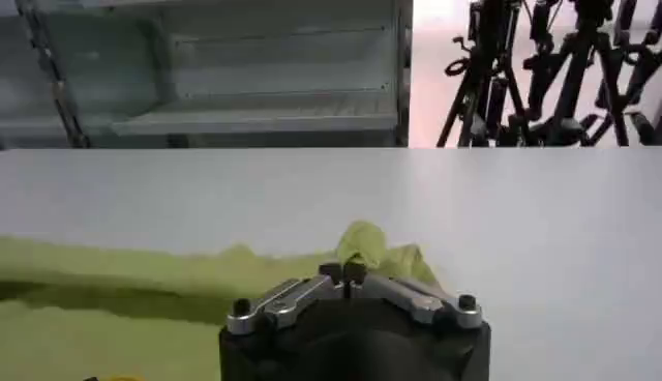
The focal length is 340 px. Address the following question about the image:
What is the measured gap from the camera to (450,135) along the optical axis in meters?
1.28

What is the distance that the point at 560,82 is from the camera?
1.02 meters

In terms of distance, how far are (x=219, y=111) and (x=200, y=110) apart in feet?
0.30

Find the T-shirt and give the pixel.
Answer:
(124, 280)

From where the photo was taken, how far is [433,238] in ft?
1.00

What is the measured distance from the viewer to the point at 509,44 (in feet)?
2.70

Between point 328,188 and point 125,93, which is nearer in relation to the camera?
point 328,188

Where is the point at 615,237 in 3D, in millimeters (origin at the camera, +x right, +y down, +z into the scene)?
(241, 35, 291)

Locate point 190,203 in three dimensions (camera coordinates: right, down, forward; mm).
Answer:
(-168, 7, 398)

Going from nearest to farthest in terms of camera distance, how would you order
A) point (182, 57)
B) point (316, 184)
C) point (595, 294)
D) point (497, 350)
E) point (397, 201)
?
point (497, 350)
point (595, 294)
point (397, 201)
point (316, 184)
point (182, 57)

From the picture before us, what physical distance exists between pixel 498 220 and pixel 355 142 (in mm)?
1034

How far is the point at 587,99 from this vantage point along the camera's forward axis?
3.645 feet

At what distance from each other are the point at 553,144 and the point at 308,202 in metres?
0.93

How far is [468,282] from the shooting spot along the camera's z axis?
25.3 centimetres

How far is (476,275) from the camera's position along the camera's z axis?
0.26 m

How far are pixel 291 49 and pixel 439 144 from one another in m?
0.65

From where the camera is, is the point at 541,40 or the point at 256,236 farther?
the point at 541,40

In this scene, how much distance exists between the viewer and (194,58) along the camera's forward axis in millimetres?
1320
